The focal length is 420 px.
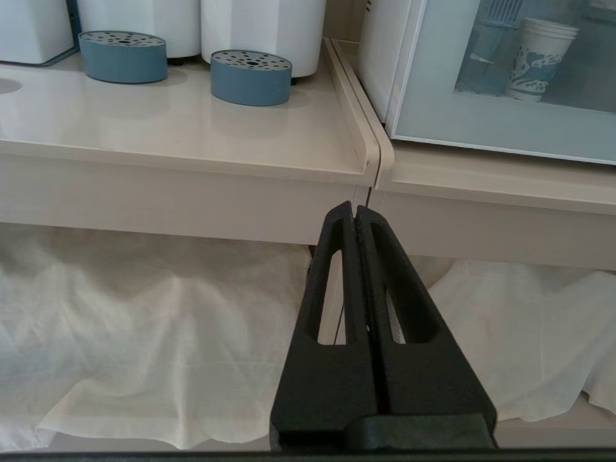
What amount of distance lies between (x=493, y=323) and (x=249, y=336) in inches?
17.24

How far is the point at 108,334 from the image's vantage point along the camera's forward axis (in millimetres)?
703

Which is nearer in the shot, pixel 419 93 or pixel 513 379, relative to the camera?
pixel 419 93

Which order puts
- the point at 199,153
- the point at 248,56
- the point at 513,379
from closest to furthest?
the point at 199,153 → the point at 248,56 → the point at 513,379

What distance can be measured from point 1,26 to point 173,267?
415mm

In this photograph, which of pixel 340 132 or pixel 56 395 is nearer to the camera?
pixel 340 132

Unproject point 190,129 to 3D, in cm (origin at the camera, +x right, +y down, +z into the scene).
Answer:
(-14.0, -12.1, 50.2)

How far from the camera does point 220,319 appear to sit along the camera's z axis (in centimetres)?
71.5

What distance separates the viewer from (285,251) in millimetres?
760

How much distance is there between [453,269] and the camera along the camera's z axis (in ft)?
2.25

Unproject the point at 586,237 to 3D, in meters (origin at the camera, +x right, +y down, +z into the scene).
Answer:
(0.356, 0.008, 0.521)

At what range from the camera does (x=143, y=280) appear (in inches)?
27.31

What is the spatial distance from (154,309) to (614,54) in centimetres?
74.0

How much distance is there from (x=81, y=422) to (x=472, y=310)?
2.267ft

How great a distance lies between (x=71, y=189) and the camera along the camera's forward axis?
45.6 cm

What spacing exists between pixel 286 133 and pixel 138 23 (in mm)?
348

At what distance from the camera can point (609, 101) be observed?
515 mm

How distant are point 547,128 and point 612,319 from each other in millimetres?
439

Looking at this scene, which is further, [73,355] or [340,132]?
[73,355]

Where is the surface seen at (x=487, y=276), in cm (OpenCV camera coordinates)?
(30.5, 7.7, 69.6)

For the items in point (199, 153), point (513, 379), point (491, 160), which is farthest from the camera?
point (513, 379)

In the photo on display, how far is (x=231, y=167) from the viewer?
1.469 ft

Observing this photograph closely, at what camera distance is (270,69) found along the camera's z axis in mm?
604
